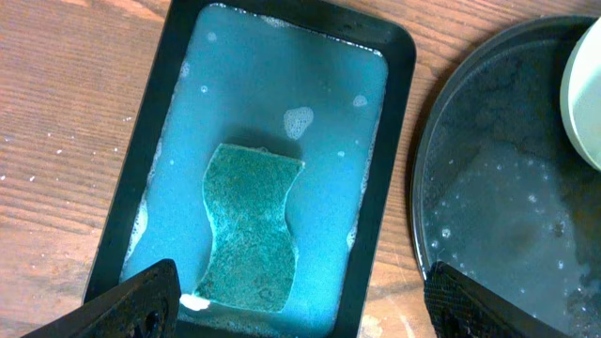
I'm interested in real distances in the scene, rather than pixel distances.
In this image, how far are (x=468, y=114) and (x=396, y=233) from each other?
12.8cm

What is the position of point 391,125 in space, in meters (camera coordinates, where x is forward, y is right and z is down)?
(0.254, 0.073, -0.037)

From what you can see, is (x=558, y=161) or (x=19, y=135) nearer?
(x=19, y=135)

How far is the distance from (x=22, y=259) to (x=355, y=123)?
0.278m

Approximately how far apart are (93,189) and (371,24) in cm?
25.5

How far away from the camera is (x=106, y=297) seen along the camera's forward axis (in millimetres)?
67

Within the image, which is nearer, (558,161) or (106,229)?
(106,229)

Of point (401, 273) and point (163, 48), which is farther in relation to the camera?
point (401, 273)

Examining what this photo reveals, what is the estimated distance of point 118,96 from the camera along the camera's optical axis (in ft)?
0.788

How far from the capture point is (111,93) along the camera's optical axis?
0.240 metres

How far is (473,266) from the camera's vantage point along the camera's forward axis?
0.272 meters

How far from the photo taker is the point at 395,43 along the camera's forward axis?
254 millimetres

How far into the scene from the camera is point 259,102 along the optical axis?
25.3 centimetres

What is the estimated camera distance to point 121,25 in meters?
0.244

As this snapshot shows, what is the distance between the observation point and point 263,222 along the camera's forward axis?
24.3cm

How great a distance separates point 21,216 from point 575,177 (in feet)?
1.576

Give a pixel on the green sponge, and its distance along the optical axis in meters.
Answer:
(250,221), 0.243 meters

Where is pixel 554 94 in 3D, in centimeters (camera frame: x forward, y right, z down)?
(29.5, 24.5, -7.4)
